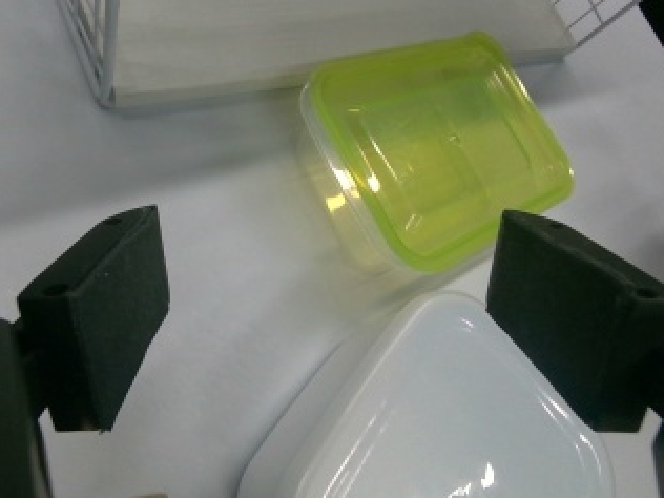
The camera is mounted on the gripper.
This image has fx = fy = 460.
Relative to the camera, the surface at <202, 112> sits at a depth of 22.8 cm.
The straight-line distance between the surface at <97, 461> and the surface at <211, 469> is 4.3 cm.
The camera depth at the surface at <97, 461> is 16.0 cm.
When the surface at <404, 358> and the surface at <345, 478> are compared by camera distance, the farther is the surface at <404, 358>.
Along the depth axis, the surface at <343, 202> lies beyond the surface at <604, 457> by 6.0 cm.
